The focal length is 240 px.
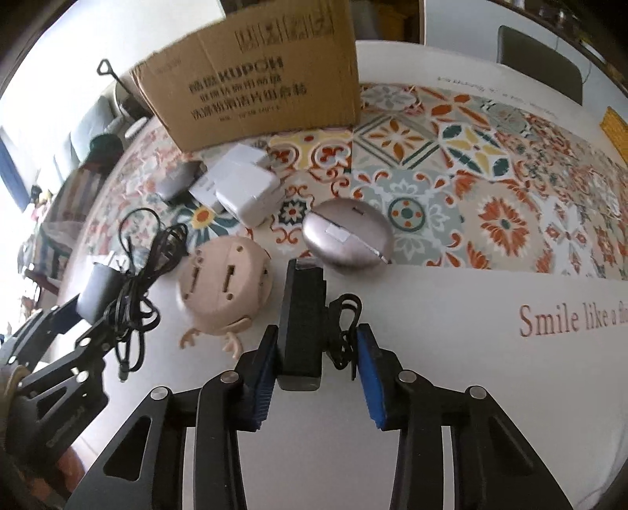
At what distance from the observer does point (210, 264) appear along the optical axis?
0.484 ft

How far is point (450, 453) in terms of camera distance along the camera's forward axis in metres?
0.105

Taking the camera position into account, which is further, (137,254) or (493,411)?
(137,254)

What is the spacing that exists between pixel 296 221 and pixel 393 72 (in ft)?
1.072

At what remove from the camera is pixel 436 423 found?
2.06 inches

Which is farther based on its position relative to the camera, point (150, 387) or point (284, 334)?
point (150, 387)

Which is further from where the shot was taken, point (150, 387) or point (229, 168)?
point (229, 168)

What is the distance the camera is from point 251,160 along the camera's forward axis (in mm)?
205

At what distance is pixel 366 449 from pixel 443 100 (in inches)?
15.20

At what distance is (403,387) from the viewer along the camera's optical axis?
7.1 centimetres

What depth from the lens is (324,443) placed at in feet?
0.408

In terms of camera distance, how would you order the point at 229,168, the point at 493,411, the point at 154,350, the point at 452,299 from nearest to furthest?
the point at 493,411 < the point at 452,299 < the point at 154,350 < the point at 229,168

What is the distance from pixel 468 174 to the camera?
0.180 metres

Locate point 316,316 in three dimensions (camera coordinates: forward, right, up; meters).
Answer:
(0.117, -0.001, -0.023)

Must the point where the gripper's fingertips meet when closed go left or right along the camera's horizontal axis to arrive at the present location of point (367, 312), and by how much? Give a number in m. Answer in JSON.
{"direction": "right", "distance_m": 0.031}

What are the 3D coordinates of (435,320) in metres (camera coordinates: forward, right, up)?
(0.142, 0.077, -0.033)

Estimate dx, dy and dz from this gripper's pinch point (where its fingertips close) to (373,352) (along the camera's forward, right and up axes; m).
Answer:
(-0.036, 0.022, 0.003)

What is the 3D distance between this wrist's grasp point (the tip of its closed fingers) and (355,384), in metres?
0.041

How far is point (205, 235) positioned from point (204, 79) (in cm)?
16.1

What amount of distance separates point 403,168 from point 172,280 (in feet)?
0.755

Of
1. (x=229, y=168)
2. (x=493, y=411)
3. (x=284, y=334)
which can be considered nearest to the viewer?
(x=493, y=411)

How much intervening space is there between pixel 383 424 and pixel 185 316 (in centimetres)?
12.7

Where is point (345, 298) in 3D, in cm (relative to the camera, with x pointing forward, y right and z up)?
(14.0, 1.6, -1.7)

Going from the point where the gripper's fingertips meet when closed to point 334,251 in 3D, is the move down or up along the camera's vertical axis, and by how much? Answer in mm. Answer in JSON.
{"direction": "up", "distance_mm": 48}

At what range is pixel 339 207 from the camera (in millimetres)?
154

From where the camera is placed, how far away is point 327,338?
0.388ft

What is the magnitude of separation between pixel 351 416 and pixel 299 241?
0.127 meters
